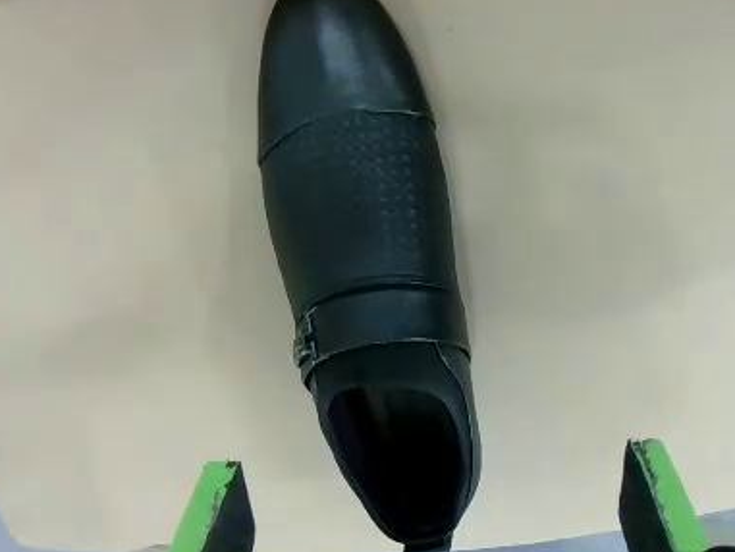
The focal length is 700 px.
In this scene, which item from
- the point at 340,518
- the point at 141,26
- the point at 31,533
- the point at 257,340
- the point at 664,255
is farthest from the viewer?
the point at 31,533

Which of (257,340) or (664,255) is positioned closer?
(664,255)

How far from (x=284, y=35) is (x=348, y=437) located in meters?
0.18

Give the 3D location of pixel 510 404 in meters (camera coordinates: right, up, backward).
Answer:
(0.082, -0.075, -0.395)

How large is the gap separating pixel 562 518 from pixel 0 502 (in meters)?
0.42

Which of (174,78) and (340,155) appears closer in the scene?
(340,155)

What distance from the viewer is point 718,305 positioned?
36.0 centimetres

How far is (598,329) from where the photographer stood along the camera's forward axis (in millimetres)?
371

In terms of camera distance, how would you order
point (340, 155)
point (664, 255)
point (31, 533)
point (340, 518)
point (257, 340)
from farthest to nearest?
point (31, 533), point (340, 518), point (257, 340), point (664, 255), point (340, 155)

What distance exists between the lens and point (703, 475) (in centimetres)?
41.1

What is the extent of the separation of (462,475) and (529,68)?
0.19m

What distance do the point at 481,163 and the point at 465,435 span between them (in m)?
0.13

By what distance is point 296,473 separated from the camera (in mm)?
429

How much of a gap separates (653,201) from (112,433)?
1.168 feet

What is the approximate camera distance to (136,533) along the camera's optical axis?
469 millimetres

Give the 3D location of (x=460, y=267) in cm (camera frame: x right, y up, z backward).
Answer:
(4.8, 0.4, -36.2)

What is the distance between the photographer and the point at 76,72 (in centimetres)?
33.2

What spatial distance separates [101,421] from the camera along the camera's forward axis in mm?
427

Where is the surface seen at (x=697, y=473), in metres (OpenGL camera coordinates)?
(0.215, -0.131, -0.410)

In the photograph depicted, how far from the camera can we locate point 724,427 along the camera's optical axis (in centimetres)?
39.4

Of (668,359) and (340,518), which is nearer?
(668,359)

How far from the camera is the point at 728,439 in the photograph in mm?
398

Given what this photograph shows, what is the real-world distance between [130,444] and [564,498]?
28.3 cm
